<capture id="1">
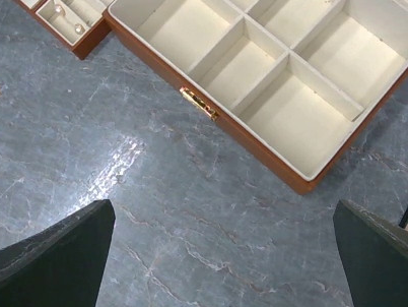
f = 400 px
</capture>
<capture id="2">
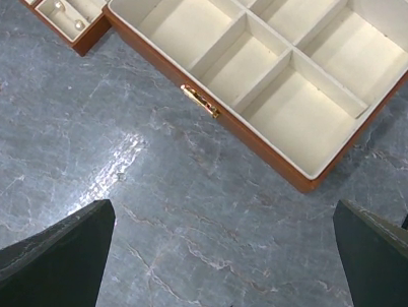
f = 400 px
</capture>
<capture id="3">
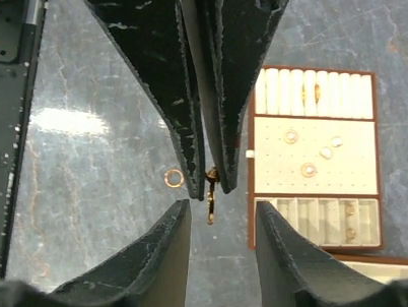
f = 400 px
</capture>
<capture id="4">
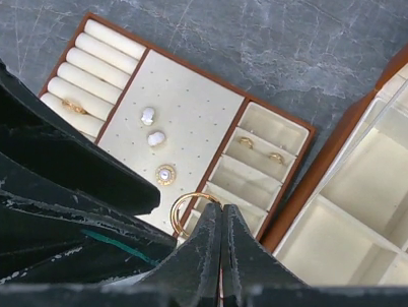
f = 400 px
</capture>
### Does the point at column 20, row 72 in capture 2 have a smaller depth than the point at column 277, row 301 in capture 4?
no

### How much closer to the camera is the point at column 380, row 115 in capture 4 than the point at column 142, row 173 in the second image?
0.087 m

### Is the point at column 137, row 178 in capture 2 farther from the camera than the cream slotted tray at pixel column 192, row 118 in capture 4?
yes

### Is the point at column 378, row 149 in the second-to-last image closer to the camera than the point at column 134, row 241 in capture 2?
no

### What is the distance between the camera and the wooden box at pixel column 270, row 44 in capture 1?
0.357 m

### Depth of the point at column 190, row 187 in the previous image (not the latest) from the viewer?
0.134 m

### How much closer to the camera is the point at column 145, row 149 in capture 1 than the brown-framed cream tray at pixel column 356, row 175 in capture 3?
0.073 m

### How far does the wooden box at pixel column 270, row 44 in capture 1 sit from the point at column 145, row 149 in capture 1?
0.152 m

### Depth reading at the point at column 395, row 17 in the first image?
0.335 m

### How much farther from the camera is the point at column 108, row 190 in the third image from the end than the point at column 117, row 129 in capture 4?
0.050 m

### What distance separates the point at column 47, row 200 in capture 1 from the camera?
0.381 m

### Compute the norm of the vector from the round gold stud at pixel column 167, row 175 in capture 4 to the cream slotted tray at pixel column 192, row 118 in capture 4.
0.050 m

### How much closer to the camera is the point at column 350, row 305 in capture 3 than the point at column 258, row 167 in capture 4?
0.284 m

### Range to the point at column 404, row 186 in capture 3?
0.480 m

